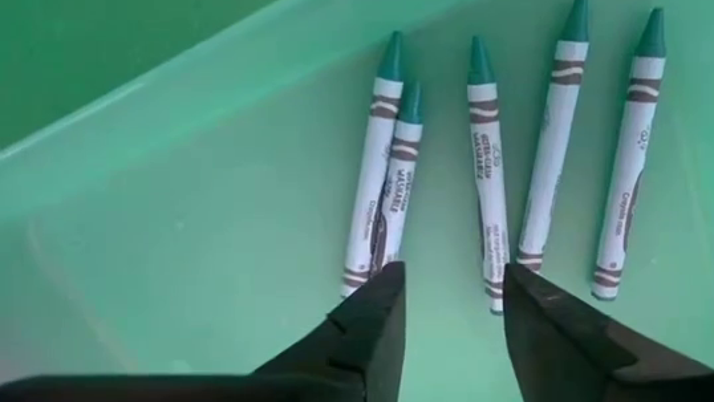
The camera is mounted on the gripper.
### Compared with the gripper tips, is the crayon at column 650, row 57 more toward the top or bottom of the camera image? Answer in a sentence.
The crayon at column 650, row 57 is closer to the top edge than the gripper tips.

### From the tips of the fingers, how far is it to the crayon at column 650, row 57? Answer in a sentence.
It measures 0.082 metres.

